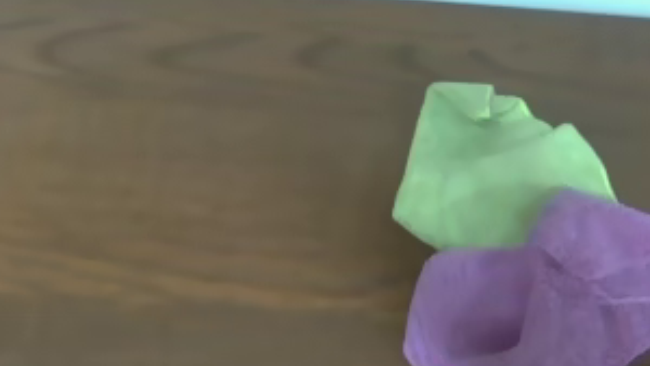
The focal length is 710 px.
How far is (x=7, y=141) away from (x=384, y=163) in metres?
0.317

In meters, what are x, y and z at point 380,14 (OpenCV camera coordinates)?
(0.052, -0.165, 0.707)

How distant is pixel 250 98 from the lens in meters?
0.625

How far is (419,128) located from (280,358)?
0.235 meters

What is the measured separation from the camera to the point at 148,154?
57.8cm

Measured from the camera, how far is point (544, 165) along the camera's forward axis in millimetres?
571

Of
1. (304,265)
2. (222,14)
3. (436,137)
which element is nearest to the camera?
(304,265)

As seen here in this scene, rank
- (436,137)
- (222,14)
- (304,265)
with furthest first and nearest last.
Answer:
(222,14) → (436,137) → (304,265)

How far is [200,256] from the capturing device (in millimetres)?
531

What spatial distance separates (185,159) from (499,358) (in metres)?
0.288

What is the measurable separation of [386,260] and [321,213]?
64 millimetres

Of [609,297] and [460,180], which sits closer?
[609,297]

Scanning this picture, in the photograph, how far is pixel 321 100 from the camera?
0.634 metres

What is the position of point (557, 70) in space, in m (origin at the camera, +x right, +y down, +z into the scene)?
(0.217, -0.105, 0.691)

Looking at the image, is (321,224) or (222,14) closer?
(321,224)

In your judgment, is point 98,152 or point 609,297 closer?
point 609,297

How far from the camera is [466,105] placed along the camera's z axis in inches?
24.53

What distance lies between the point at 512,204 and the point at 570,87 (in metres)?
0.182

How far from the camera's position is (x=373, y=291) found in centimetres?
53.5

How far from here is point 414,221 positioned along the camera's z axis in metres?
0.554

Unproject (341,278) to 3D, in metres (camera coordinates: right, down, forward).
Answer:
(0.011, 0.073, 0.537)

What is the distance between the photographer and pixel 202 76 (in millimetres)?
633

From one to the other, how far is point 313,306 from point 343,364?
4.9cm
